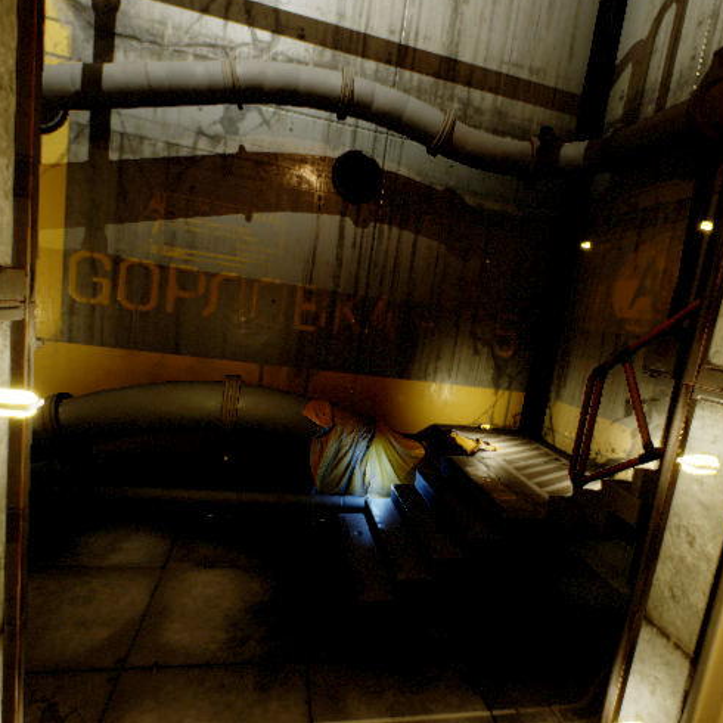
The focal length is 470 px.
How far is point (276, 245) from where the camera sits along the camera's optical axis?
7952mm

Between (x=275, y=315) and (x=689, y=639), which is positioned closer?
(x=689, y=639)

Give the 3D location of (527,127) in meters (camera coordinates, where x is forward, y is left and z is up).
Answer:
(8.37, -2.96, 4.11)

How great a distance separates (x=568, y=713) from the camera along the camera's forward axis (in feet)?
12.6

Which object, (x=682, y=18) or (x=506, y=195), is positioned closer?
(x=682, y=18)

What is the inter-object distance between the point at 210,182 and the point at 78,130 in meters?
1.88

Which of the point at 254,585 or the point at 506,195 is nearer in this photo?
the point at 254,585

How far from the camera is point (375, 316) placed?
8383 millimetres

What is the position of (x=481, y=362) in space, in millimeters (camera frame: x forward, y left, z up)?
(8840, -2301, -32)

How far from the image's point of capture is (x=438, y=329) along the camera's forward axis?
8.61 m

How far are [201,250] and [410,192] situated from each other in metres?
3.60

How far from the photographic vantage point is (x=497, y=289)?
342 inches

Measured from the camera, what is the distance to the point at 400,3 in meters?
7.76

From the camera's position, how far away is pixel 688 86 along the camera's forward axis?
20.8ft

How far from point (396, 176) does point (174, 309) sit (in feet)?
14.0

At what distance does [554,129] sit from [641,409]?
637 centimetres

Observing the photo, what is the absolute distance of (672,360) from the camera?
226 inches

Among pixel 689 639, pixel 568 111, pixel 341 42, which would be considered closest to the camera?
pixel 689 639

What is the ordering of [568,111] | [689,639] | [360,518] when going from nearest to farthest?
[689,639], [360,518], [568,111]

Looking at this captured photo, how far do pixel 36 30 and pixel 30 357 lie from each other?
4.23 feet

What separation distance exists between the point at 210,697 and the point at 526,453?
5546 mm

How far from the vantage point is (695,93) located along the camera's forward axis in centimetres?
518

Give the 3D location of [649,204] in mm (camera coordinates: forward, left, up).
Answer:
(6754, -4222, 2279)
